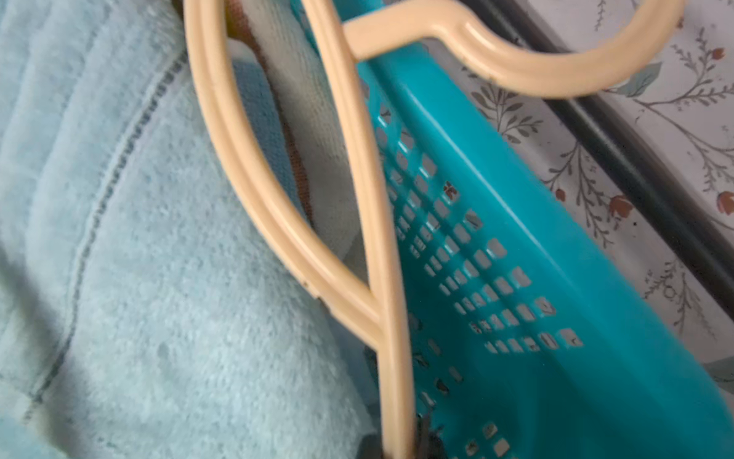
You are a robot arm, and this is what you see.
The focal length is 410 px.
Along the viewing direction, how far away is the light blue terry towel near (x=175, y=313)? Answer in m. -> The estimated depth of the light blue terry towel near (x=175, y=313) from the camera is 0.104 metres.
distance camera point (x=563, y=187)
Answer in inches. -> From where the picture was taken, point (x=563, y=187) is about 8.2 inches away.
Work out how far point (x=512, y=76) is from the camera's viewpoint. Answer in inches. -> Relative to the camera, point (x=512, y=76) sits at a depth of 3.9 inches.
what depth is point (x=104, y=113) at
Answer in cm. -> In camera coordinates, point (x=104, y=113) has a depth of 10.5 centimetres.
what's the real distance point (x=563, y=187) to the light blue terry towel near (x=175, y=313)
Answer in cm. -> In the real scene, point (x=563, y=187) and the light blue terry towel near (x=175, y=313) are separated by 18.7 centimetres, point to point.
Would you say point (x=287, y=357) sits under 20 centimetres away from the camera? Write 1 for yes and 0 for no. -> 1
